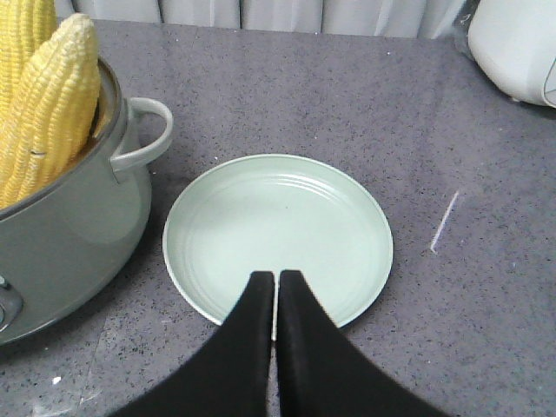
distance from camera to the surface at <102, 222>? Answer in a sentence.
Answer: In this image, the depth of the surface at <102, 222> is roughly 30.0 cm.
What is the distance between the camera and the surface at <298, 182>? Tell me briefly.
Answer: The depth of the surface at <298, 182> is 42.9 cm.
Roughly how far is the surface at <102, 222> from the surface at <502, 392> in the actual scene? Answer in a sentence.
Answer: The direct distance between the surface at <102, 222> and the surface at <502, 392> works out to 31.2 cm.
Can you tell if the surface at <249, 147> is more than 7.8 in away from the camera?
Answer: Yes
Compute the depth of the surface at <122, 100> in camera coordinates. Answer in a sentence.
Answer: In camera coordinates, the surface at <122, 100> has a depth of 31.9 cm.
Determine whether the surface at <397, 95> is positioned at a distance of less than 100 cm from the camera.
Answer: Yes
